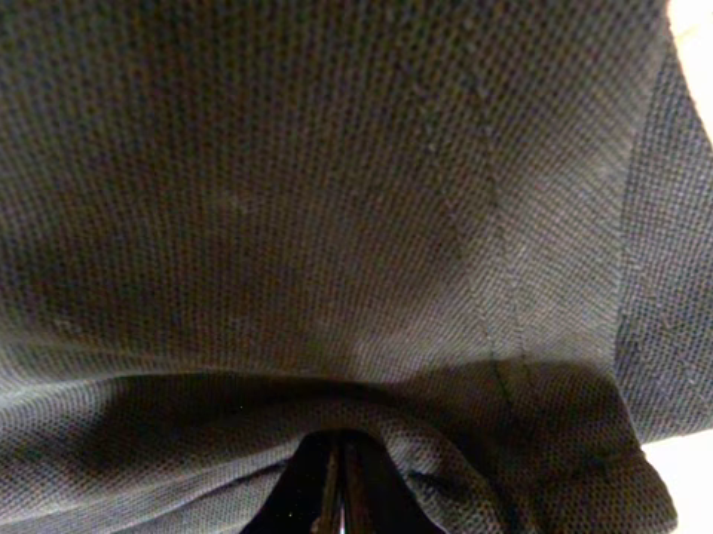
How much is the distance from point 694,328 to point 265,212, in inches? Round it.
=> 3
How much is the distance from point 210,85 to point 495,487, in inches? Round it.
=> 3
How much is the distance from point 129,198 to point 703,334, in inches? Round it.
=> 4
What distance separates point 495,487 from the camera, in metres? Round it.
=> 0.09
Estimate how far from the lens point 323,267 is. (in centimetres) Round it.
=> 7
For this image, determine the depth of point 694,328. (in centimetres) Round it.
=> 8
